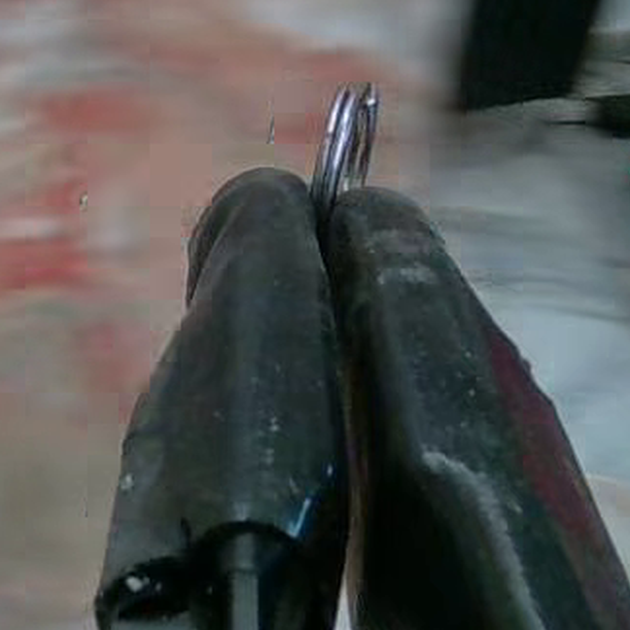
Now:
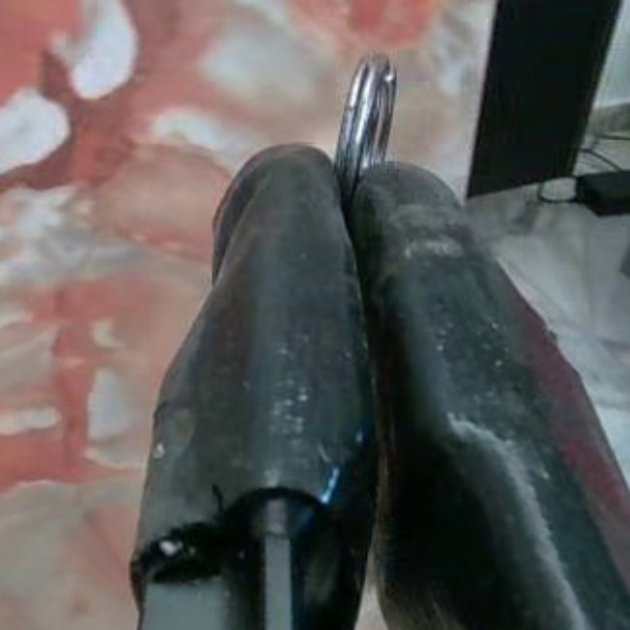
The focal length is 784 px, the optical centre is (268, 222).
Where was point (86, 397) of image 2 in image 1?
[87, 210]
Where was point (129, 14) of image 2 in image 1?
out of view
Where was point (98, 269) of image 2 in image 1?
[98, 81]
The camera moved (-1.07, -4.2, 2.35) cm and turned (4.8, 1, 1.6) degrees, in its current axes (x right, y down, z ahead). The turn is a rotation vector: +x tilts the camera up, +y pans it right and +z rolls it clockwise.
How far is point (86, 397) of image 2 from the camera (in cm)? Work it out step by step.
Match in image 1: (87, 210)
Lens distortion: small
With the camera's turn undone = (87, 210) rotated by (-4.8, -1, -1.6) degrees = (73, 281)
Parallax in y = 281 - 397 = -116 px
Pixels from centre = 281 - 222 = 59 px
Depth = (focal length * move down - pixels from centre * move ahead) / parallax = (784 * (-4.2) - 59 * 2.35) / (-116) = (-3292.8 - 138.65) / (-116) = -3431.45 / (-116) = 29.6 cm
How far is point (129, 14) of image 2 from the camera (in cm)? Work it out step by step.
Match in image 1: out of view, so can't triangulate
Estimated depth ~ 23.3 cm
